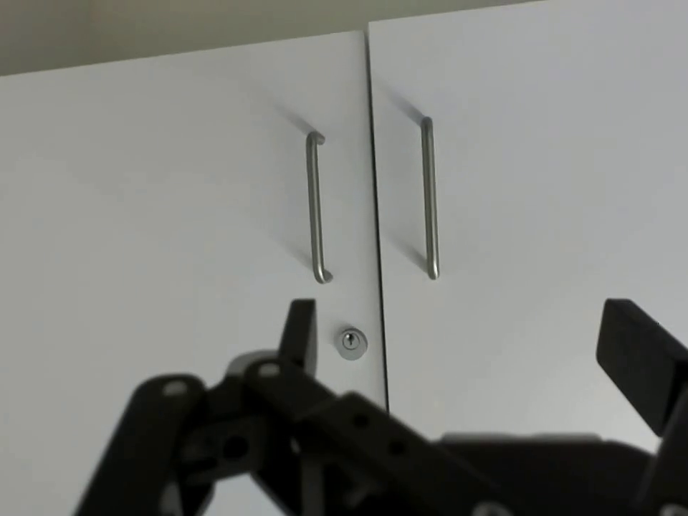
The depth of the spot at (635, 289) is 350 millimetres.
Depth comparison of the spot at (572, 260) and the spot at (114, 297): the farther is the spot at (114, 297).
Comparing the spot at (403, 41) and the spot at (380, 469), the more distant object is the spot at (403, 41).
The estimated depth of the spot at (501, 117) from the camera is 362 millimetres.
